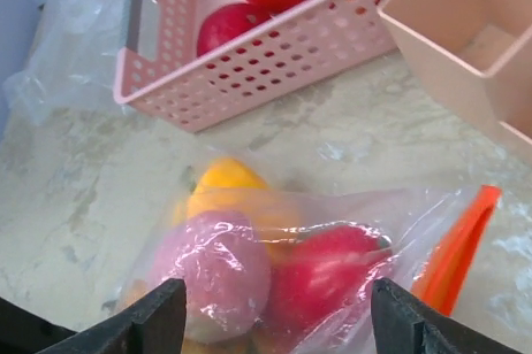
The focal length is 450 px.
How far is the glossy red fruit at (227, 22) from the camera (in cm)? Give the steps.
True size ≈ 5.5 cm
Opposite edges: (198, 39), (258, 6)
Size in pixels = √((258 − 198)² + (39 − 6)²) = 68 px
Depth = focal length × true size / size in pixels = 450 × 5.5 / 68 = 36.4 cm
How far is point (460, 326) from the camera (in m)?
0.102
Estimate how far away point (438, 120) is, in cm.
31.2
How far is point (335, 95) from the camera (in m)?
0.367
